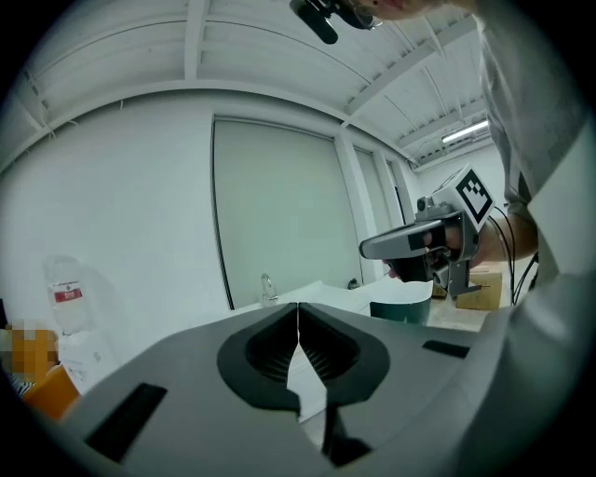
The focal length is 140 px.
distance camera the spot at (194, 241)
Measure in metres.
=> About 0.777 m.
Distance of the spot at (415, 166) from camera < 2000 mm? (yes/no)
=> No.
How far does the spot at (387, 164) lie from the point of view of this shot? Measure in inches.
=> About 102.6 in.
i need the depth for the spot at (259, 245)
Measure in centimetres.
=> About 113.1 cm.
